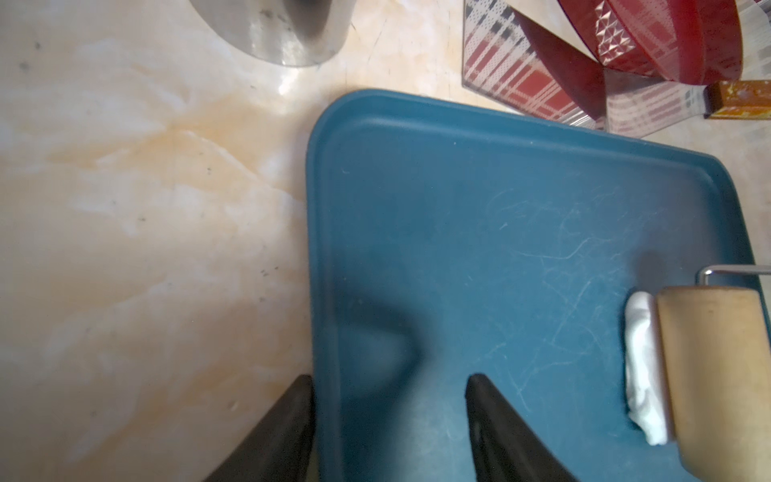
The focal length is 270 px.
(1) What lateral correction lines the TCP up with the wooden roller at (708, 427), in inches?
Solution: Around 6.5 inches to the right.
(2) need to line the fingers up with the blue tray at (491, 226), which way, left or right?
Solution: Hmm, right.
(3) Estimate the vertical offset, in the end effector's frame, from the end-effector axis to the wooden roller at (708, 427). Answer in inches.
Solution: The gripper should go 2.3 inches down.
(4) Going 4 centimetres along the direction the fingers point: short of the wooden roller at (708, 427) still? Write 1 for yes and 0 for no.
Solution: 0
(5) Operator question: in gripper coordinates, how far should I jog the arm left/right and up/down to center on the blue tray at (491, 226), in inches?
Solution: Move 2.1 inches to the right and 1.2 inches up.
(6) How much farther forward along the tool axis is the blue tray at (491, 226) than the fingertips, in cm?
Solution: Around 6.5 centimetres forward.
